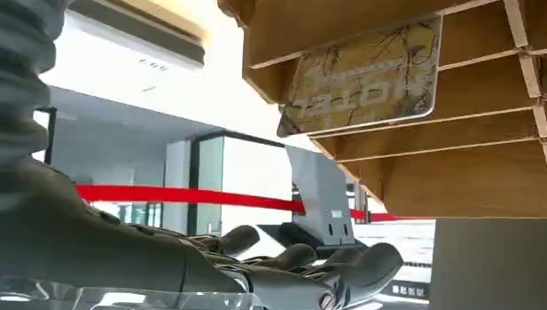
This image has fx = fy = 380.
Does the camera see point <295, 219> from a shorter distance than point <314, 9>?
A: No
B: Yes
A

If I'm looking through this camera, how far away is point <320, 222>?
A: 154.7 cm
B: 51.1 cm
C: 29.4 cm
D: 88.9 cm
A

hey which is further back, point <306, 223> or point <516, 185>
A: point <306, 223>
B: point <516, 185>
A

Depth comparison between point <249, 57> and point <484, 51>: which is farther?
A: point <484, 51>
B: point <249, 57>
B

